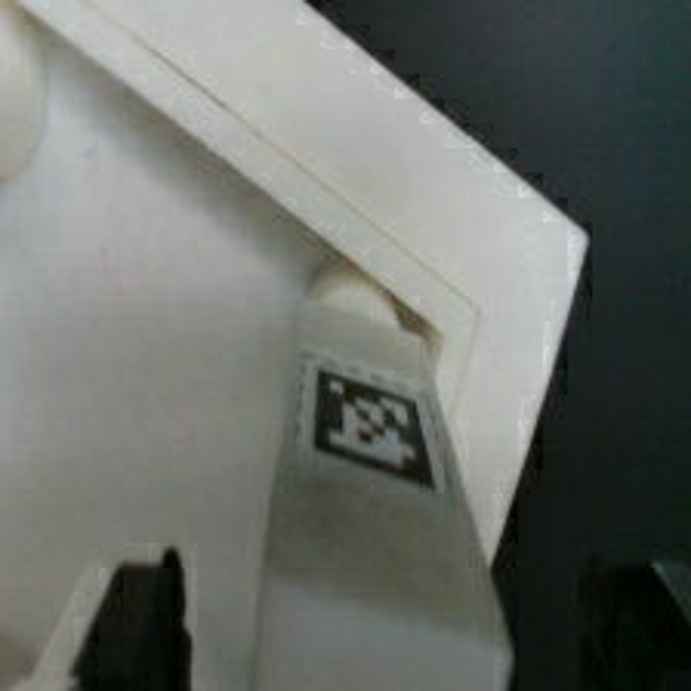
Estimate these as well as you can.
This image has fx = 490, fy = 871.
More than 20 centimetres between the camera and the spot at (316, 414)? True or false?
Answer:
false
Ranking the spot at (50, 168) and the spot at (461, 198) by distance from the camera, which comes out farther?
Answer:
spot at (50, 168)
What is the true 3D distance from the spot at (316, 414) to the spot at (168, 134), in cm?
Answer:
8.6
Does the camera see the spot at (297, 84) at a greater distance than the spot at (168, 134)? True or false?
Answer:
false
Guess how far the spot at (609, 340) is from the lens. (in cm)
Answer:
15.5
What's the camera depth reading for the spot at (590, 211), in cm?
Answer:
14.9
